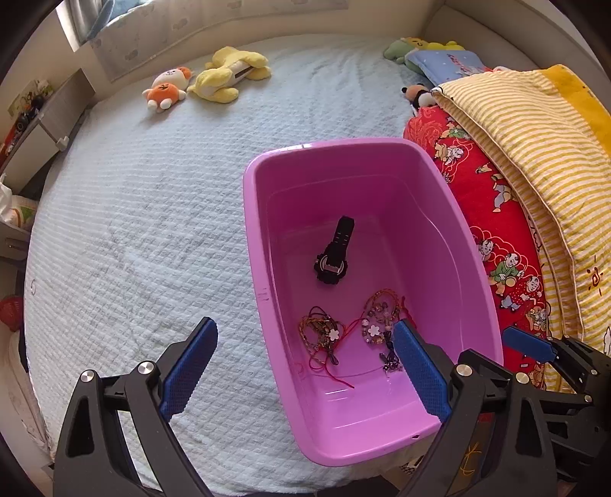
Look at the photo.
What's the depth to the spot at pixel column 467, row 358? approx. 0.116 m
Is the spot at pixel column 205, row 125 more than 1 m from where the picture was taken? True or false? false
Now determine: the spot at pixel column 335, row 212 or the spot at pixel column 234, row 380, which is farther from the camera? the spot at pixel column 335, row 212
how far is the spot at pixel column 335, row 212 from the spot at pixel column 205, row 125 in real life approx. 0.436 m
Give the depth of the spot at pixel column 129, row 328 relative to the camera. approx. 0.358 m
